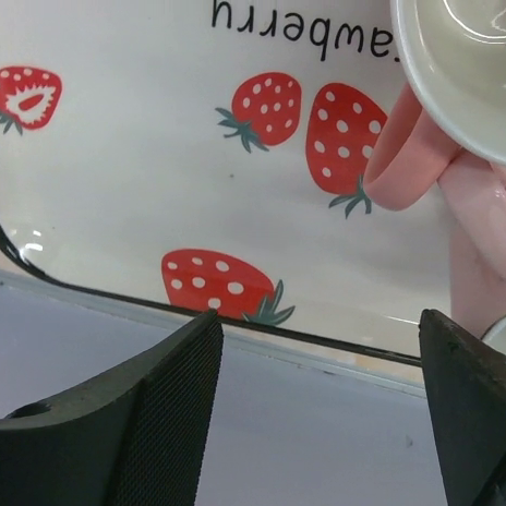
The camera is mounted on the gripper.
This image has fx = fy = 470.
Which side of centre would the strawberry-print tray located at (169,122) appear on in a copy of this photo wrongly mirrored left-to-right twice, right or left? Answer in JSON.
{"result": "left"}
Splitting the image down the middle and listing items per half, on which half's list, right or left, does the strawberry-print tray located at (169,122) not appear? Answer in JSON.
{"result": "right"}
